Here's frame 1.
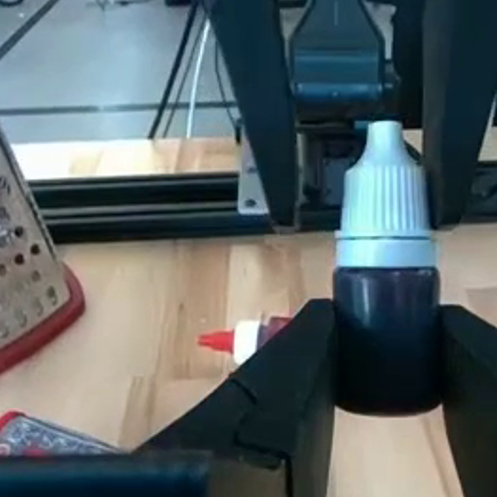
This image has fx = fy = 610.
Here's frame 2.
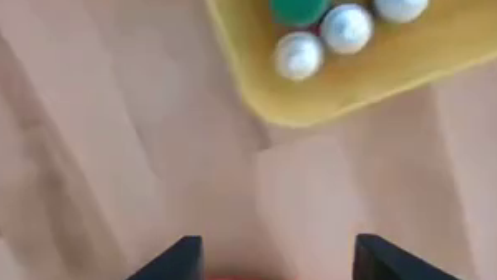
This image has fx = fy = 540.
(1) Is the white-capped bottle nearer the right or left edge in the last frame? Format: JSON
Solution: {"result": "right"}
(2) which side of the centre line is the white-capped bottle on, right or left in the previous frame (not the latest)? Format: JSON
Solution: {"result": "right"}
